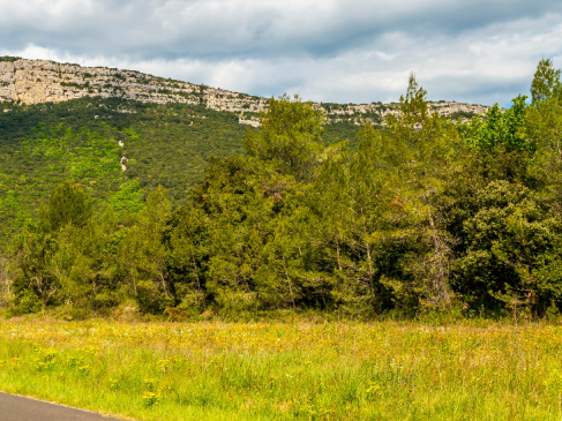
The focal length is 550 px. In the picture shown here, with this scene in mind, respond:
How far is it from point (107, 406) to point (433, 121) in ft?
83.5

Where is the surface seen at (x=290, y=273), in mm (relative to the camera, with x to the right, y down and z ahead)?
(427, 3993, 35347)

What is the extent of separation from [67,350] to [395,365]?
9944mm

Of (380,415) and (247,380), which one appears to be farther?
(247,380)

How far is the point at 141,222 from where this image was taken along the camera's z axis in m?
49.1

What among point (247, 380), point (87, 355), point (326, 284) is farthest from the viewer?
point (326, 284)

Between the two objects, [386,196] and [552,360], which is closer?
[552,360]

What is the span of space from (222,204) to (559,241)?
21.8 m

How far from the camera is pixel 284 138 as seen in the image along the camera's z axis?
40.5m

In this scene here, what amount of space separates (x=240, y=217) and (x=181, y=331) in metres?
16.1

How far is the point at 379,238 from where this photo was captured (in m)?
30.9

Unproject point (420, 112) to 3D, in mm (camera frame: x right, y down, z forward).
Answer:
(7520, -5445, 32061)

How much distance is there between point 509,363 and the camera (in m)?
11.5

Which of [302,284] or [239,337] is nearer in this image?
[239,337]

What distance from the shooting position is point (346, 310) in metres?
32.7

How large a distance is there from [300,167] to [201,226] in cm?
869

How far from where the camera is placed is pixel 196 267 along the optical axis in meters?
41.8

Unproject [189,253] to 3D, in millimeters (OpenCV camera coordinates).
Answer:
(-7061, 3241, 41604)

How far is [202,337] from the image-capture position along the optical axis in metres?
20.6

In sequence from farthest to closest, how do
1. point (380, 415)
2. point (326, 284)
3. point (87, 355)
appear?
point (326, 284), point (87, 355), point (380, 415)

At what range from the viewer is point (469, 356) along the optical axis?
12.5m

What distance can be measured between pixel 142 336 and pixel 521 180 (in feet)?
77.1

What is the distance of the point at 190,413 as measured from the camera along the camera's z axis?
9211mm
